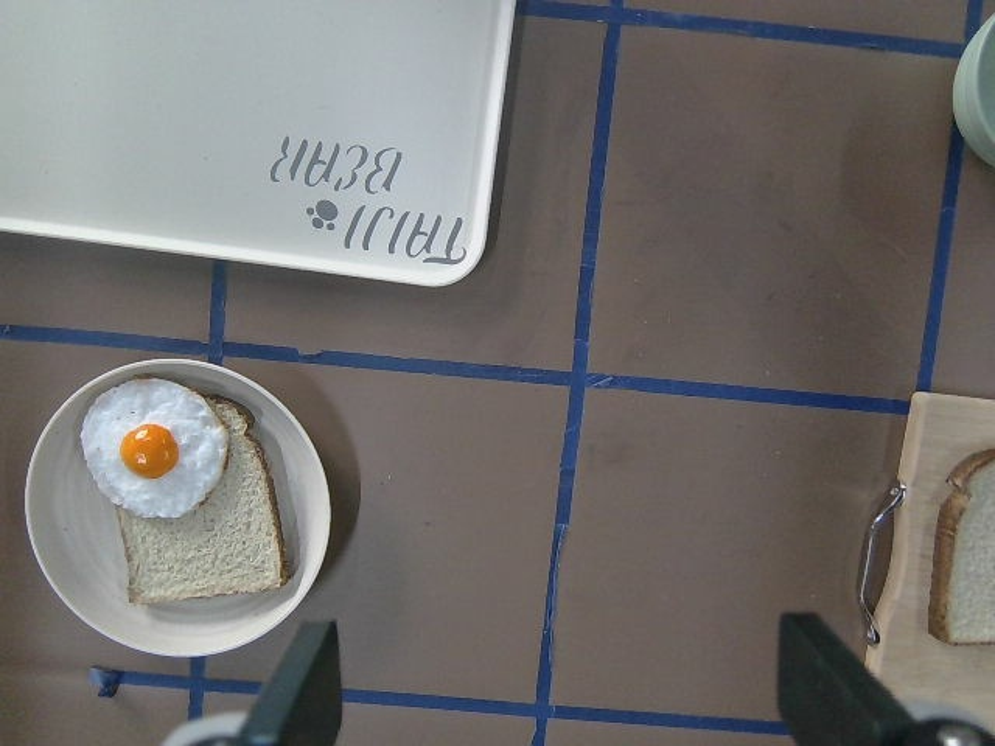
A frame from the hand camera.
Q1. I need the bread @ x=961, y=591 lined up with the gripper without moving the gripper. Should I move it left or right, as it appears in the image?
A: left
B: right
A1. A

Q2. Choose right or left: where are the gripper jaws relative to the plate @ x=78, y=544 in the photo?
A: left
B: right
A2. B

